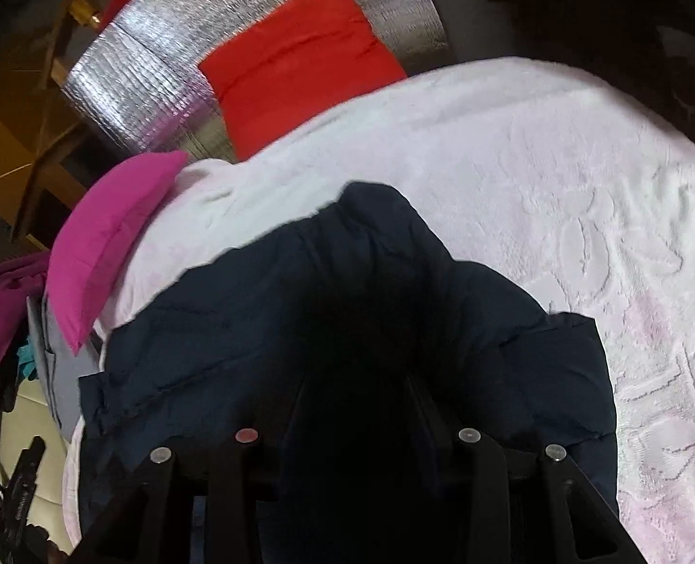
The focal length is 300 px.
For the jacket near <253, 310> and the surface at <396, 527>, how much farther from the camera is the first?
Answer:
0.080 metres
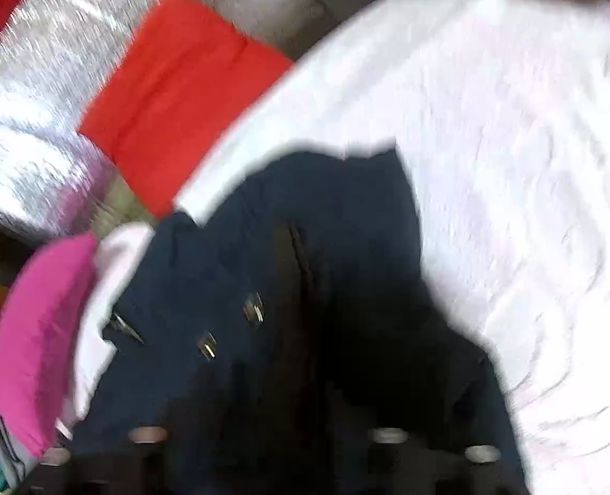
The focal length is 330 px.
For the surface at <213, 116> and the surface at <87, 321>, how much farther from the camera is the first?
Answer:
0.090 metres
